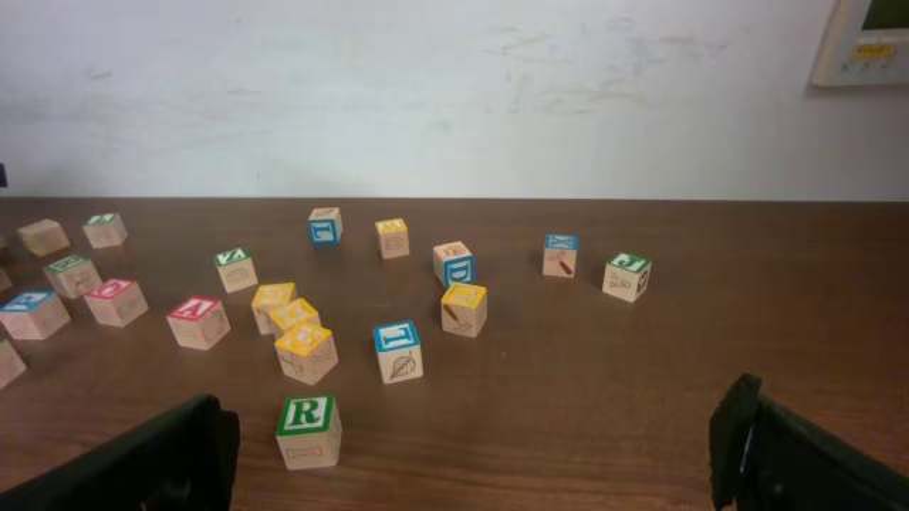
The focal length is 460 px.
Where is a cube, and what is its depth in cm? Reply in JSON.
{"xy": [118, 304], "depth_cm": 40.4}
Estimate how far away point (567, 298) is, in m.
0.42
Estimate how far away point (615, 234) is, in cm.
53.1
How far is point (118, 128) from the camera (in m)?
0.64
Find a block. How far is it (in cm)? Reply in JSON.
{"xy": [307, 435], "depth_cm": 26.7}
